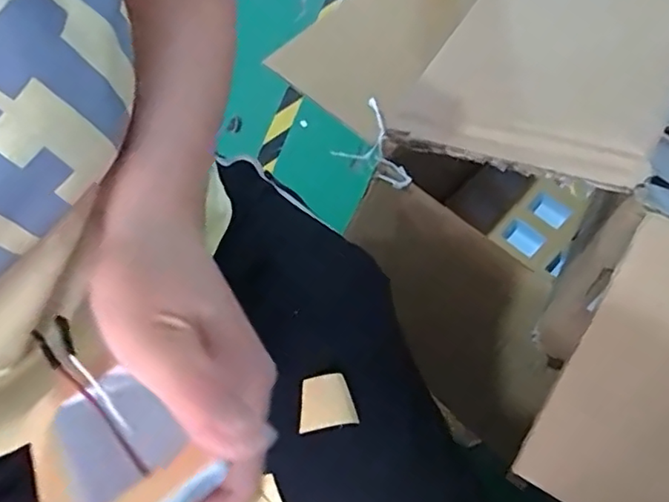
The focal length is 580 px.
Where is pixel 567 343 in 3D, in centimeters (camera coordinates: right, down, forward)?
(18.1, 7.2, 44.8)

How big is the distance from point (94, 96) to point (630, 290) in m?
0.267

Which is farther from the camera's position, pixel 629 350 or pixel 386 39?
pixel 386 39

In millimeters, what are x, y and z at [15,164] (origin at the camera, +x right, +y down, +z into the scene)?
(-105, -28, 191)

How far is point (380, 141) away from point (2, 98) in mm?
458

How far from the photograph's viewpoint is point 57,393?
22.0cm

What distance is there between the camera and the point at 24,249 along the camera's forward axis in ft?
0.708

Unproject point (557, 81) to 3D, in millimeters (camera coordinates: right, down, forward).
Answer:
(150, -113, 387)

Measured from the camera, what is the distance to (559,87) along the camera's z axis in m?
0.383

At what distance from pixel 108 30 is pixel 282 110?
3.466ft

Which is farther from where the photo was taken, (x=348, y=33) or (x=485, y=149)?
(x=348, y=33)

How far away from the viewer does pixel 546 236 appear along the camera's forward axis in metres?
0.859

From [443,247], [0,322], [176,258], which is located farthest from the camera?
[443,247]

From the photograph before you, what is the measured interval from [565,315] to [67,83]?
0.371m

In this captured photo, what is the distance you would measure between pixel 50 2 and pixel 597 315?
289mm

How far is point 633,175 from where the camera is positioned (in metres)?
0.324

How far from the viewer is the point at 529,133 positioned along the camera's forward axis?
35.9 cm

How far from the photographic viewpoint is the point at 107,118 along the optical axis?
0.709ft

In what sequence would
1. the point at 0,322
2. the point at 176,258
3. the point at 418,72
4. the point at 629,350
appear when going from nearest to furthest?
the point at 176,258, the point at 0,322, the point at 629,350, the point at 418,72

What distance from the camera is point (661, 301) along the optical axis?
0.293 meters

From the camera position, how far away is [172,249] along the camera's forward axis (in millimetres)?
224

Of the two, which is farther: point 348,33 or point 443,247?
point 348,33

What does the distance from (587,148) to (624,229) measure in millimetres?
53
